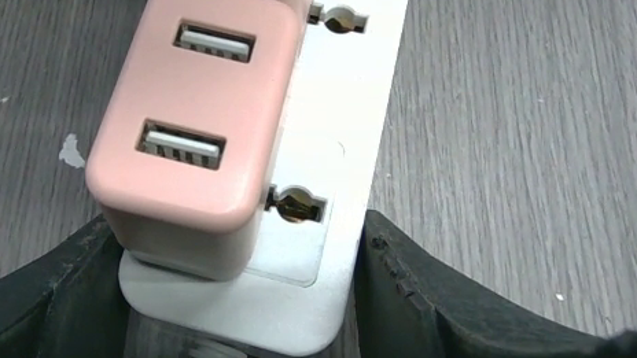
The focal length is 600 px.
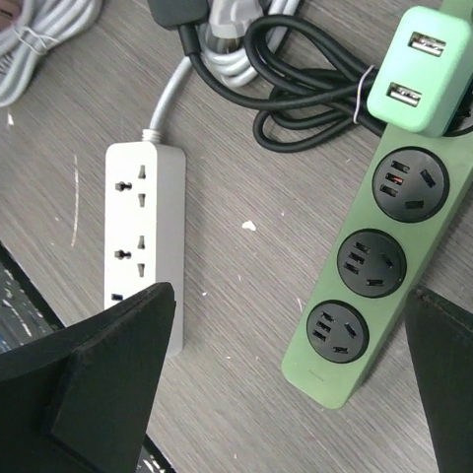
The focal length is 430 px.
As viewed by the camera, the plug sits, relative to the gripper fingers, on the right.
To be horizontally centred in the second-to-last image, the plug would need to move right.
